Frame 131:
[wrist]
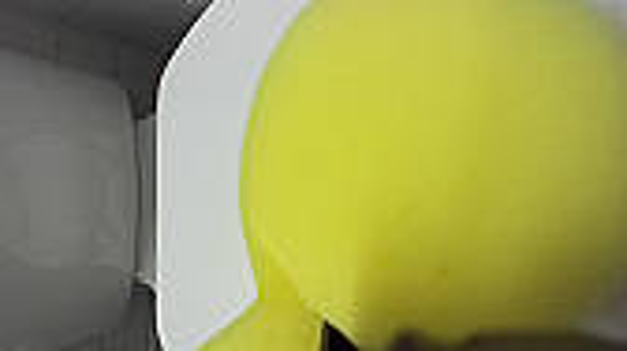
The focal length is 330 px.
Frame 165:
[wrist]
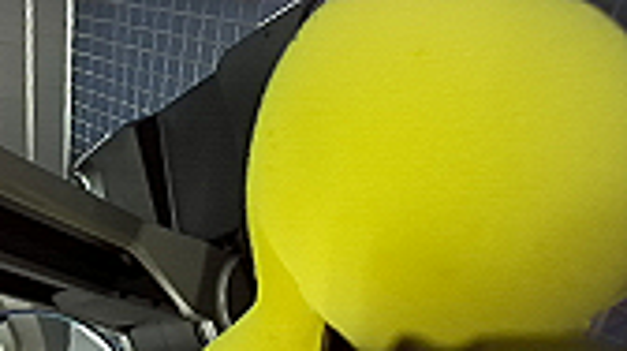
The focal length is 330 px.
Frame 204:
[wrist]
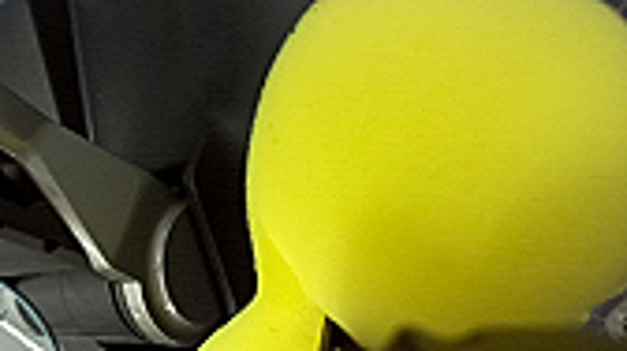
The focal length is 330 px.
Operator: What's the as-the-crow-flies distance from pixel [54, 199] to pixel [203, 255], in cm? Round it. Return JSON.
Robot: {"result_cm": 11}
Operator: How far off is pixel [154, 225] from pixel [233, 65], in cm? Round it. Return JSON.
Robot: {"result_cm": 14}
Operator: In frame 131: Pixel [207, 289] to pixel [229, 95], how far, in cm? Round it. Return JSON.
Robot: {"result_cm": 16}
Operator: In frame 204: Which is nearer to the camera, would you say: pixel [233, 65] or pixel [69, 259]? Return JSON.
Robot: {"result": "pixel [69, 259]"}
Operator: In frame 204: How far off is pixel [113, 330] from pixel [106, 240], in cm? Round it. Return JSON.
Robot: {"result_cm": 8}
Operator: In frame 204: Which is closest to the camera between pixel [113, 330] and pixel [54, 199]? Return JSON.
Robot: {"result": "pixel [54, 199]"}
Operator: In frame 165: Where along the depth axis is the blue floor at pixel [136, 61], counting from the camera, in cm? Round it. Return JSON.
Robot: {"result_cm": 87}
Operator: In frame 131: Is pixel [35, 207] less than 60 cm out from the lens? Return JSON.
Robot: {"result": true}
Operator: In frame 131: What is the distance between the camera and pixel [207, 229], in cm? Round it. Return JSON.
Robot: {"result_cm": 26}
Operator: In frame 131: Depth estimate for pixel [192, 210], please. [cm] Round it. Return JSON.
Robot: {"result_cm": 28}
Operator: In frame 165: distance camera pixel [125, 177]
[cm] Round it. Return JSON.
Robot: {"result_cm": 53}
